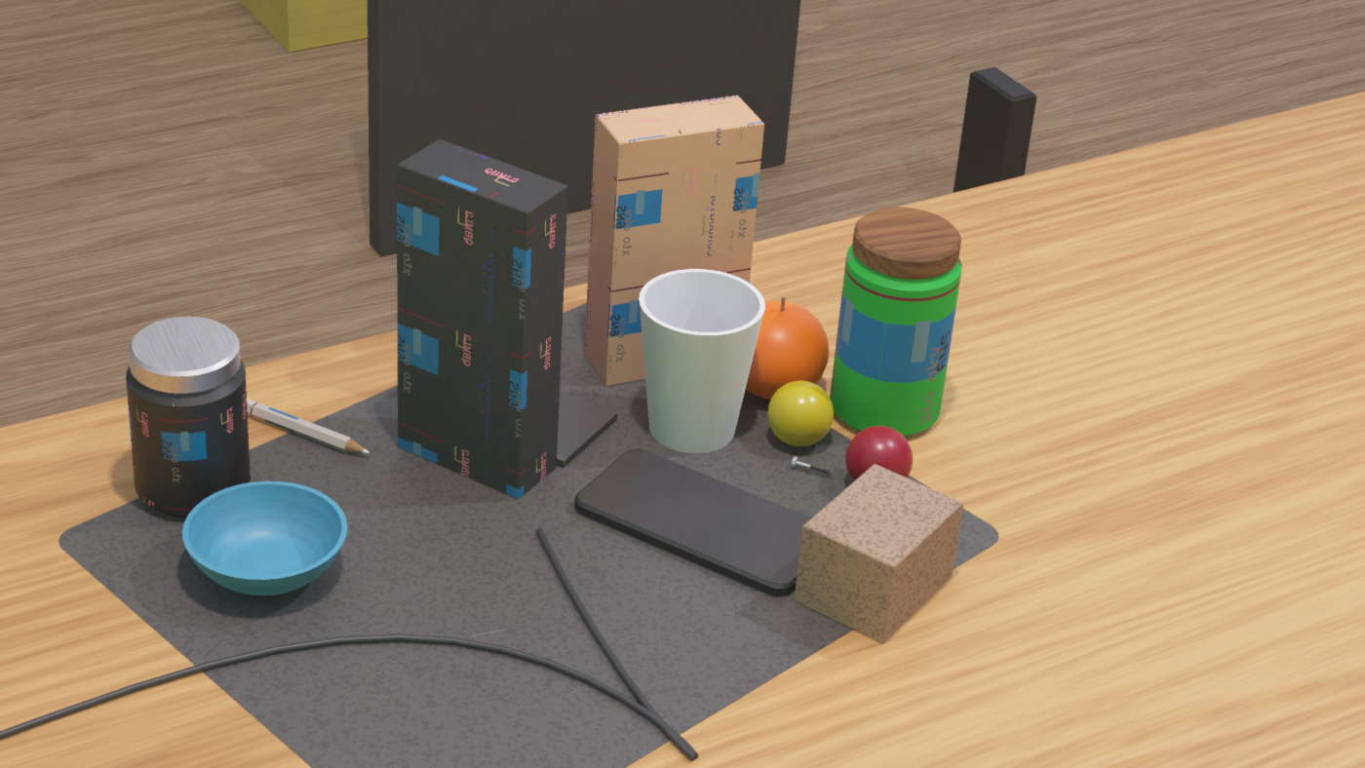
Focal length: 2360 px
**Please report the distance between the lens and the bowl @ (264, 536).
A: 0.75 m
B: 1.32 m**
B

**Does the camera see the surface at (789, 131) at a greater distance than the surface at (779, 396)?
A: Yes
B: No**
A

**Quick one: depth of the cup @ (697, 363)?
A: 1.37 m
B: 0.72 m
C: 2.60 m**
A

